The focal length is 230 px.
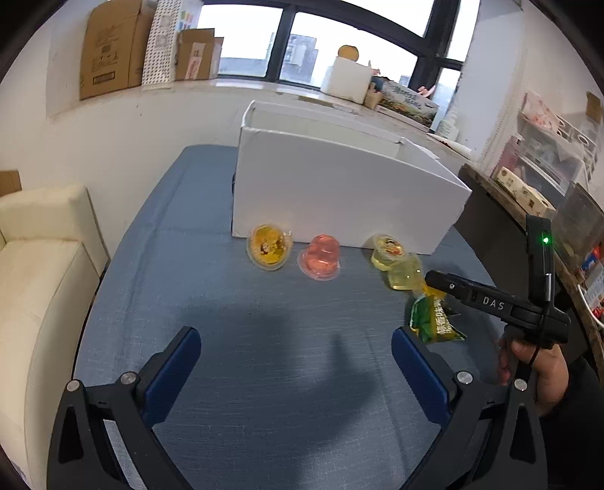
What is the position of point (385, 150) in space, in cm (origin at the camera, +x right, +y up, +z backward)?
(16.7, 20.9, -38.2)

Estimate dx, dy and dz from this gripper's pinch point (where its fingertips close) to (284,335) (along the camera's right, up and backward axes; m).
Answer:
(-0.011, -0.025, -0.049)

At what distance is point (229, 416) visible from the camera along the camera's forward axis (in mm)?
125

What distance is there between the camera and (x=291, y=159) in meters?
0.188

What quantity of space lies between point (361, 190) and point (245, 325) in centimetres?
16.6

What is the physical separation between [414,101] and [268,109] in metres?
0.774

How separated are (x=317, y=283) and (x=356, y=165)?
119 mm

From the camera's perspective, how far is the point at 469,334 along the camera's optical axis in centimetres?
22.0

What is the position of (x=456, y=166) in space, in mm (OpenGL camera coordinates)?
(547, 327, -618)

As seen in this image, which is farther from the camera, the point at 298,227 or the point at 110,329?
the point at 298,227

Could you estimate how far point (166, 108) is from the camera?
392 mm

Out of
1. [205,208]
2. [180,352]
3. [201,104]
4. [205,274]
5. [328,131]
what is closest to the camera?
[180,352]

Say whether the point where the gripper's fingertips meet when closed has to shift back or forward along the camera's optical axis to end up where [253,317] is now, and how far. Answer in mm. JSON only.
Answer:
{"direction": "forward", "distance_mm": 54}

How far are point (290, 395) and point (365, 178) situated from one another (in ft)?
0.656

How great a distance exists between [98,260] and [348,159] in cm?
84.5

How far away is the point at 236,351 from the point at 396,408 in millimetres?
138

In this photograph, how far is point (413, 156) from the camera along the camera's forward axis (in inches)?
13.51

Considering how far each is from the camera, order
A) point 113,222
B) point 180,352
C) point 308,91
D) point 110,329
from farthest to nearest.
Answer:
point 308,91 → point 113,222 → point 110,329 → point 180,352

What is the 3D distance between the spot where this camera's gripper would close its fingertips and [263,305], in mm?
71

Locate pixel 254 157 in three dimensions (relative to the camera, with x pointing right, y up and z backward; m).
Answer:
(-0.037, 0.088, -0.182)

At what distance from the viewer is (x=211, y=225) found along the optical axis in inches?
9.89

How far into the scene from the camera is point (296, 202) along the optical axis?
0.727 feet

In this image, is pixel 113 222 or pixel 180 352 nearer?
pixel 180 352

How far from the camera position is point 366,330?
0.199 m

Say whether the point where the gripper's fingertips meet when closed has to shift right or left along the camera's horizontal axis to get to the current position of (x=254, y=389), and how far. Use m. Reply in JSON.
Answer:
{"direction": "left", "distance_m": 0.030}

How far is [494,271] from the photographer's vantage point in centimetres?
97.3

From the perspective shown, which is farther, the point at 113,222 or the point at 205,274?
the point at 113,222
